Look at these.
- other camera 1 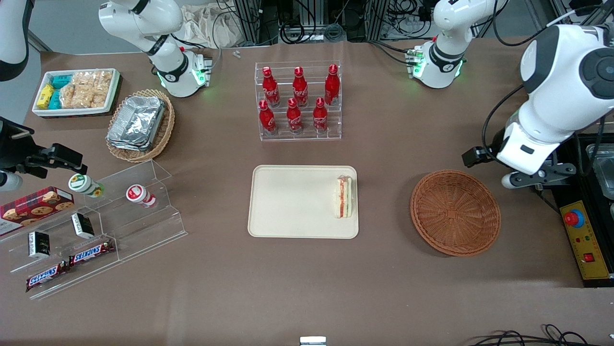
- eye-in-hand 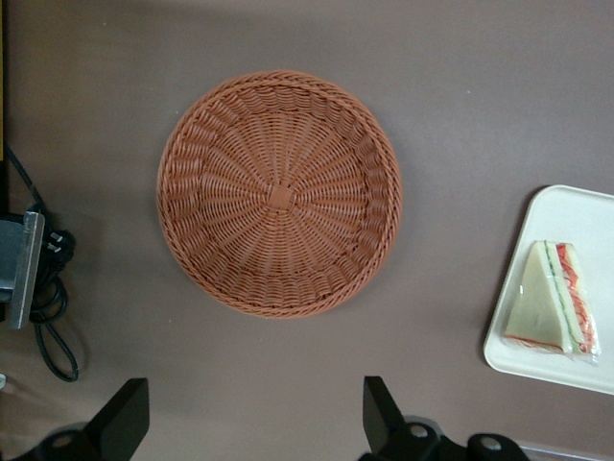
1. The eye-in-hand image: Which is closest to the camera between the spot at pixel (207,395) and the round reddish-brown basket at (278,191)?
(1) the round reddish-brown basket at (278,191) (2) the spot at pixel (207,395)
(1) the round reddish-brown basket at (278,191)
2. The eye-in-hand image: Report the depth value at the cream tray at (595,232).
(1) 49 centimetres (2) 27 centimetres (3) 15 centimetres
(1) 49 centimetres
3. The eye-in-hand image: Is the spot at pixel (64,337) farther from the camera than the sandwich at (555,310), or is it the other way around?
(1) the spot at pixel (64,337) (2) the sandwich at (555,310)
(1) the spot at pixel (64,337)
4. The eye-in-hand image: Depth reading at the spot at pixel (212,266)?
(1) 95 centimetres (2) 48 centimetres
(2) 48 centimetres
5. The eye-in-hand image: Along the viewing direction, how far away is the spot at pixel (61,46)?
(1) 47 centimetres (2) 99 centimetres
(1) 47 centimetres
